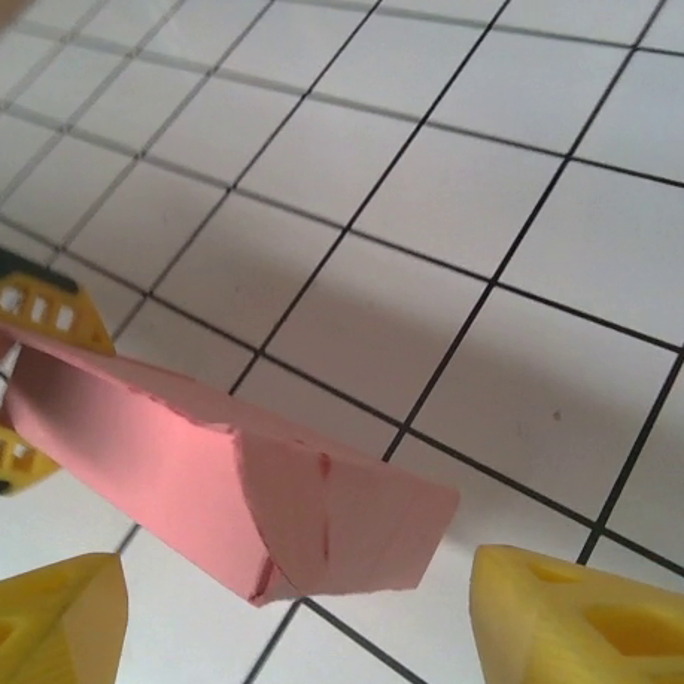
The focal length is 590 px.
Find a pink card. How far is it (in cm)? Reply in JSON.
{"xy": [285, 513], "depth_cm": 13.6}
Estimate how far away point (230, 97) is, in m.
0.476
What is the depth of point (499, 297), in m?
0.329
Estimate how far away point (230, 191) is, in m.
0.428
